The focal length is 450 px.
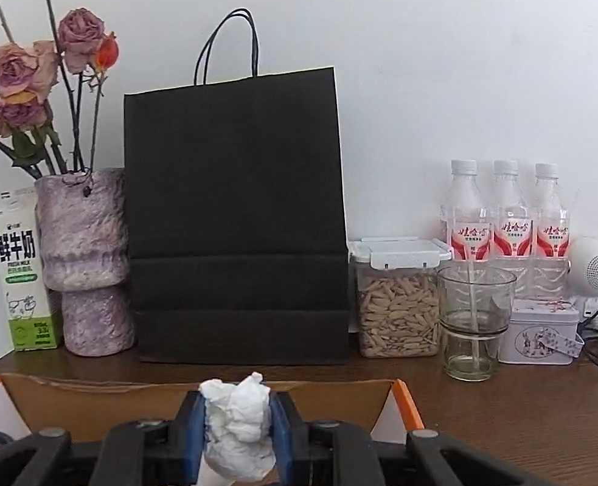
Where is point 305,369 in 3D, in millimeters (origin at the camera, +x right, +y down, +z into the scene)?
(8, 142, 498)

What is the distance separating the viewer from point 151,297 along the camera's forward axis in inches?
20.24

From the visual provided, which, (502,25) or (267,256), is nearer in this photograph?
(267,256)

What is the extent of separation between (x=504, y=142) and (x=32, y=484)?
632 mm

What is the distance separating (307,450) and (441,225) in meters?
0.511

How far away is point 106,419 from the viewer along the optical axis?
0.313 metres

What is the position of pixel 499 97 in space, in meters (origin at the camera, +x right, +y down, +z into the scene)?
(0.279, -0.204, 0.559)

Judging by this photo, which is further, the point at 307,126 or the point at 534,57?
the point at 534,57

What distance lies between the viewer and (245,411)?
0.125 metres

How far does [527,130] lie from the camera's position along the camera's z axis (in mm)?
561

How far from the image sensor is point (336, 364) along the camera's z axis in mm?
507

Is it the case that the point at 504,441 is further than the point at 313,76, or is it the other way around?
the point at 313,76

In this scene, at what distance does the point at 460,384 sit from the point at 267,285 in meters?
0.238

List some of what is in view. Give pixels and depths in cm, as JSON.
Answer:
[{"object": "crumpled tissue", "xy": [241, 428], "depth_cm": 12.2}]

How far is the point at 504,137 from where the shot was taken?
566 millimetres

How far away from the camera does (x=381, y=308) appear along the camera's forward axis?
1.646 feet

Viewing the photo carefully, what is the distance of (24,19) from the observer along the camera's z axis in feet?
1.902

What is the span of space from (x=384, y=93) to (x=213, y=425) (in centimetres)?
53.3
